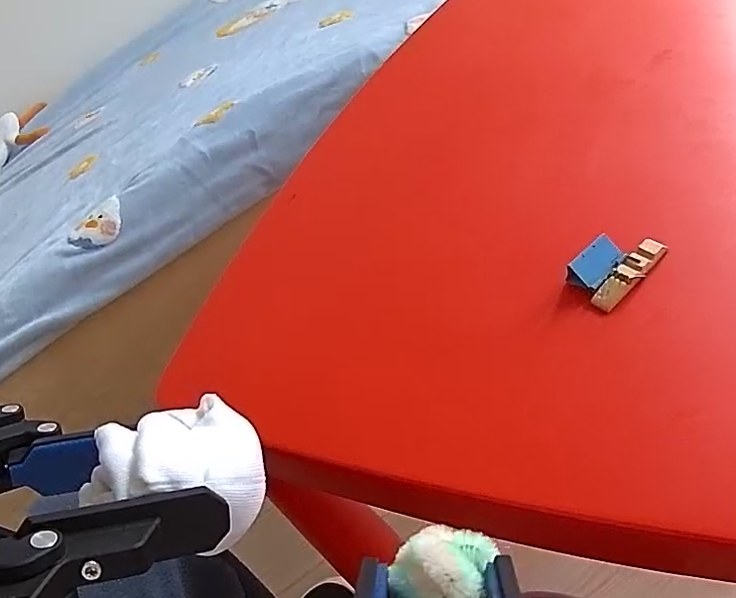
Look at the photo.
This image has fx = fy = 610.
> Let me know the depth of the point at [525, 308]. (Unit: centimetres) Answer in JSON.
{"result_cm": 32.0}
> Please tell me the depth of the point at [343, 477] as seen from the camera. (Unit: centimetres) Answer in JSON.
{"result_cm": 30.6}
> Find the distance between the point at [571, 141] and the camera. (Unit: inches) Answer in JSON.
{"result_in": 16.3}
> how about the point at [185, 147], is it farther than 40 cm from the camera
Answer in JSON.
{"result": true}
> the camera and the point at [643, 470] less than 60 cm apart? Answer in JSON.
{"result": true}
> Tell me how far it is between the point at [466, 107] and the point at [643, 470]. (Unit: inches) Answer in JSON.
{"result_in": 14.1}
